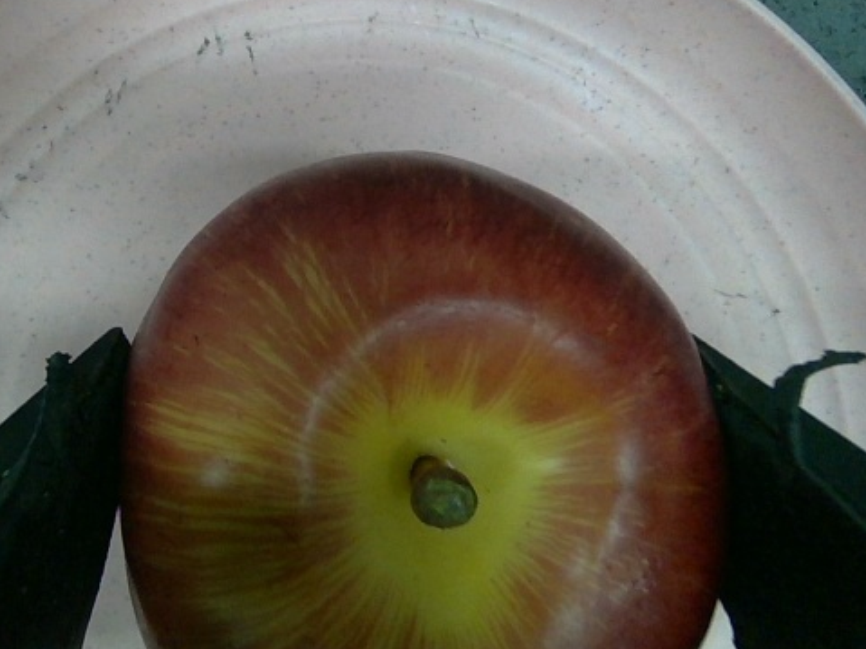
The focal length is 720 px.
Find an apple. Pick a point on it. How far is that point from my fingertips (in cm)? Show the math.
Where the fingertips would meet: pixel (403, 360), depth ≈ 10.2 cm
Apple: pixel (422, 427), depth ≈ 7.4 cm
Forward = object depth − fingertip depth = 7.4 − 10.2 = -2.8 cm
Right of the fingertips ≈ -0.1 cm
Down from the fingertips ≈ 0.2 cm
Straight-line distance = √(forward² + right² + down²) = √((-2.8)² + (-0.1)² + 0.2²) = 2.8 cm
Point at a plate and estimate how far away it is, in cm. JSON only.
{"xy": [241, 28], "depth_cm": 14.7}
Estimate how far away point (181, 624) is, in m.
0.073
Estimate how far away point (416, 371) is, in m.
0.074
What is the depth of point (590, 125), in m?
0.155
